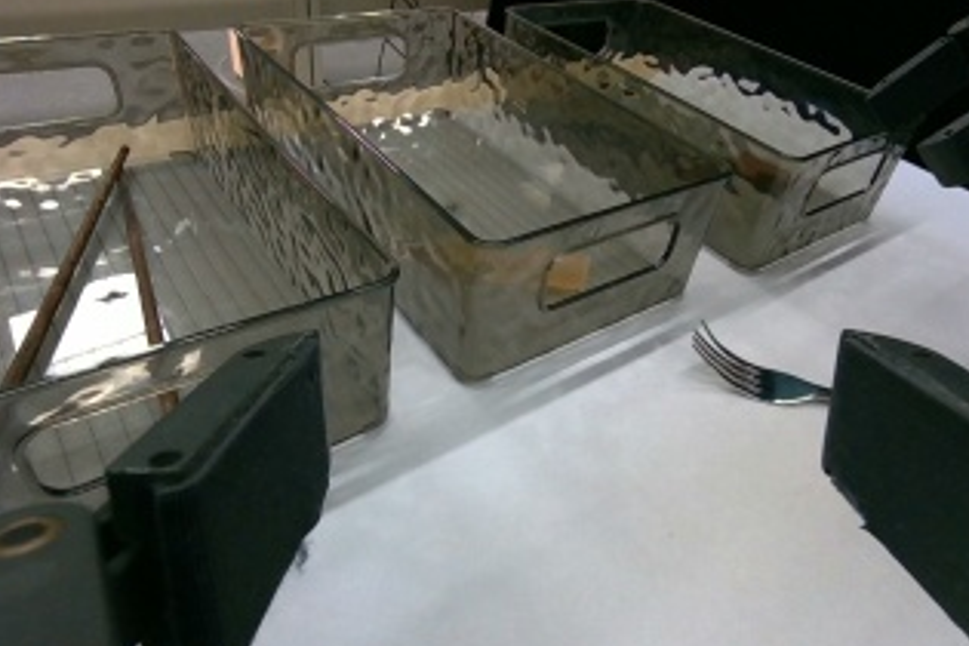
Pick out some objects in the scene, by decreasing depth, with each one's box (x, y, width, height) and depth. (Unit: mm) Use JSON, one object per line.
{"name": "gray transparent plastic basket", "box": [240, 9, 489, 372], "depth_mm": 414}
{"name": "silver fork", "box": [692, 323, 139, 83], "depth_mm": 321}
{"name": "brown wooden chopstick", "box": [0, 145, 129, 243], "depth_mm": 262}

